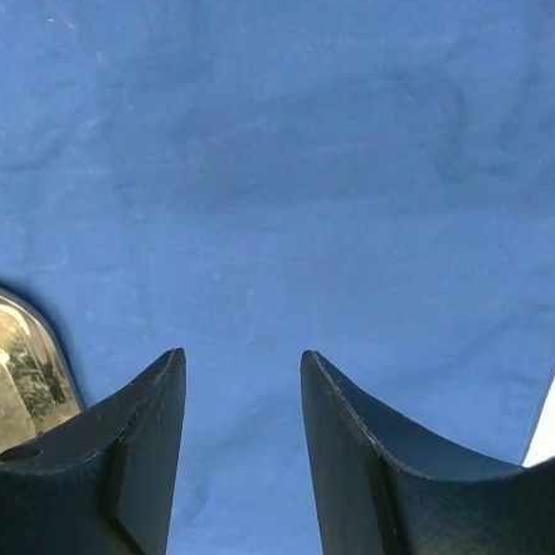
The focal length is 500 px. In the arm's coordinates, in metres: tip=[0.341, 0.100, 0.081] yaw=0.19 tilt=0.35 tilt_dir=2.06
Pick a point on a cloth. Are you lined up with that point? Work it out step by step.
Cloth: at (249, 180)
Where the gripper would land: (260, 263)
Offset right in the image ≈ -0.004 m
Offset up in the image ≈ 0.034 m
Image right, in the arm's axes = (cos(yaw), sin(yaw)) = (cos(0.19), sin(0.19)) = (0.982, 0.189)
Image up, in the arm's axes = (-sin(yaw), cos(yaw)) = (-0.189, 0.982)
Move = offset right · image right + offset up · image up = -0.004 · (0.982, 0.189) + 0.034 · (-0.189, 0.982) = (-0.010, 0.033) m
Target = tip + move = (0.341, 0.100) + (-0.010, 0.033) = (0.331, 0.133) m
Distance to move = √((-0.010)² + 0.033²) = 0.034 m
Lined up (within 0.02 m)? 0.034 ≥ 0.02, so no
